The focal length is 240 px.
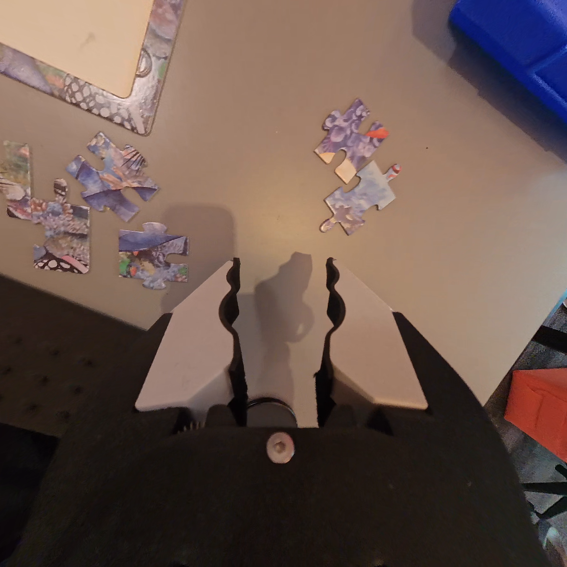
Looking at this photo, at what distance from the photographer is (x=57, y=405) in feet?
0.546

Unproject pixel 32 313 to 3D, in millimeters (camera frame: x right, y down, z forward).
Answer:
(-165, 20, 156)

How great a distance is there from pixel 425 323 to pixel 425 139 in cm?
15.1

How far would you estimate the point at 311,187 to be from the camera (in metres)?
0.178

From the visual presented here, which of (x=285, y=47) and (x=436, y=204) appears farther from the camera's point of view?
(x=436, y=204)

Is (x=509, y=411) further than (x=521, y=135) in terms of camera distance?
Yes

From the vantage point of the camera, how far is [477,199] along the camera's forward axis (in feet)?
0.642

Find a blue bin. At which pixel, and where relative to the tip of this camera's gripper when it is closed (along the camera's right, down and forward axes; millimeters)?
[514, 46], offset (139, -128, -9)

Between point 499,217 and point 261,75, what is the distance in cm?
21.9

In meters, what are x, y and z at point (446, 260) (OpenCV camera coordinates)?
(0.140, -0.019, 0.204)

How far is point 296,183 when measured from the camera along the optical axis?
0.577 ft

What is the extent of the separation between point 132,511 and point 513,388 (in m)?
1.748

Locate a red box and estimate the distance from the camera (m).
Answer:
(539, 408), 1.091 m

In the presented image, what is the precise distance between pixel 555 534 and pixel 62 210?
70.24 inches

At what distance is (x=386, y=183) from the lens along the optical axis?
0.183 m

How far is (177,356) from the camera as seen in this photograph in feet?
0.239

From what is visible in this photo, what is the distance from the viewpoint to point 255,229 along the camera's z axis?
179mm

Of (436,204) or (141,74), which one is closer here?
(141,74)

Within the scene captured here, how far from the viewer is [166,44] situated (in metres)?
0.147
